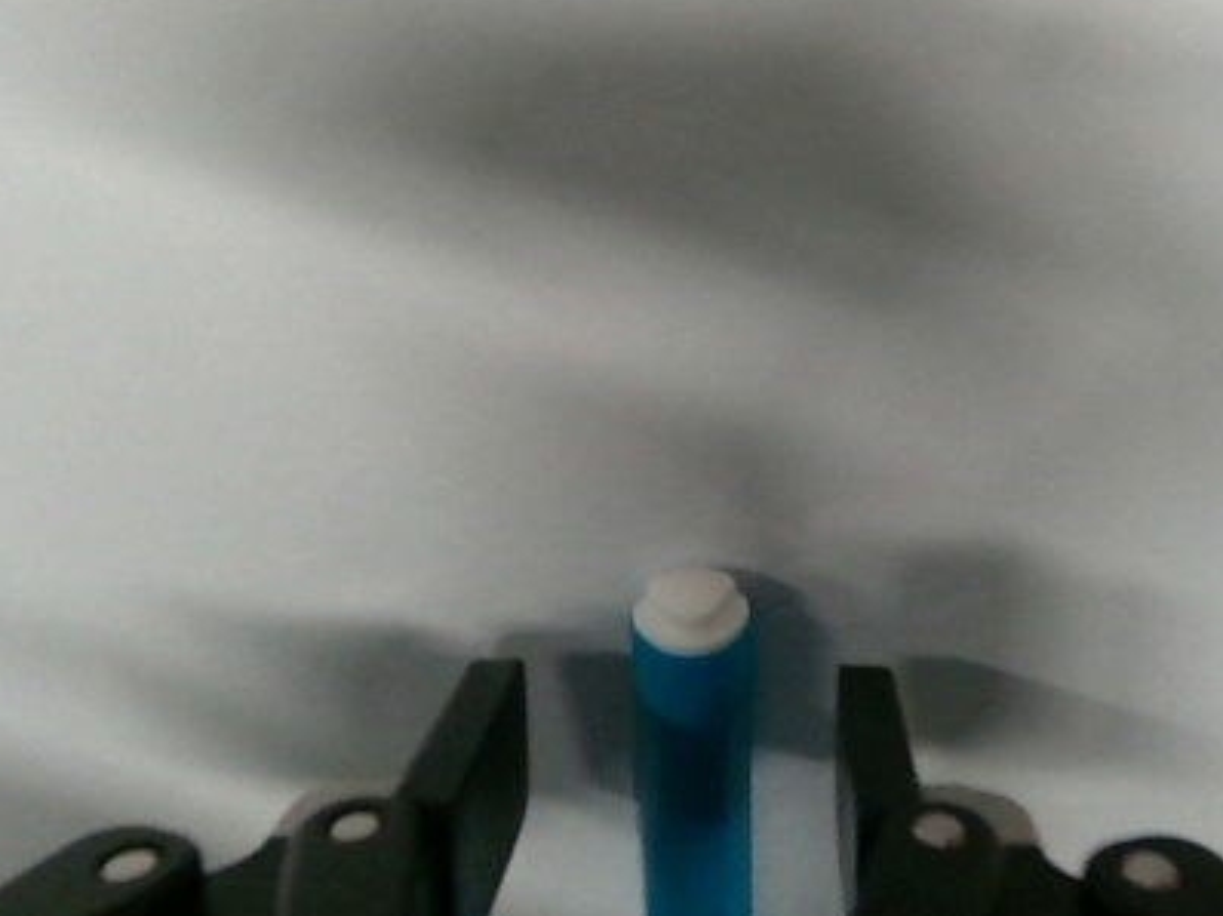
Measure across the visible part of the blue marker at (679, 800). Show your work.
Physical size ≈ 1.5 cm
Edge pixels: (637, 800), (751, 800)
Size in the image = 751 − 637 = 114 px
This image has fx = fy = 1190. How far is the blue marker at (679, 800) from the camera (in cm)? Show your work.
Distance from the camera = focal length × physical size ÷ size in the image = 1190 × 1.5 ÷ 114 = 15.7 cm
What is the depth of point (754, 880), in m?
0.176
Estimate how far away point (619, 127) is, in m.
0.144
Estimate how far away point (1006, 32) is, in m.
0.140
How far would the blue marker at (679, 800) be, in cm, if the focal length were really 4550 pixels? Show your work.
Distance from the camera = focal length × physical size ÷ size in the image = 4550 × 1.5 ÷ 114 = 59.9 cm
